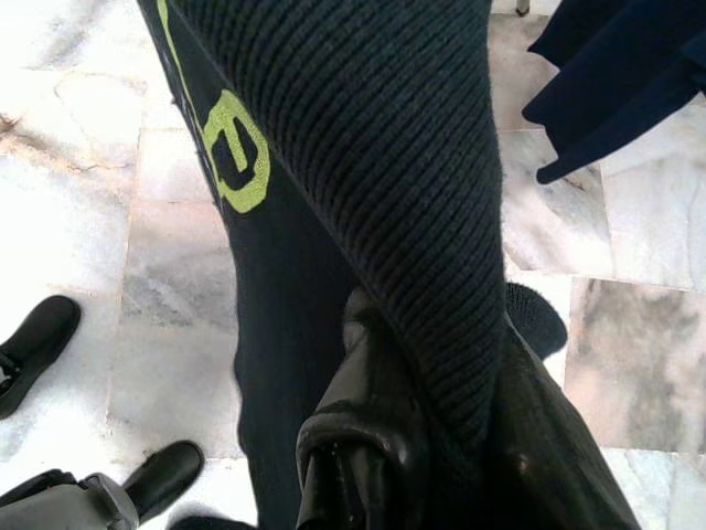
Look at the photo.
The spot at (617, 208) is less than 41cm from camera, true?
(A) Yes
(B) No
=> B
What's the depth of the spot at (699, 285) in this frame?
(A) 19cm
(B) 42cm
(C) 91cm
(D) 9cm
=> C
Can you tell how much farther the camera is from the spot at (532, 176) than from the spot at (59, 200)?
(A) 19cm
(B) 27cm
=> A
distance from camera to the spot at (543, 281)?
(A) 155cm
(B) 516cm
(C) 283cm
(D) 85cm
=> D
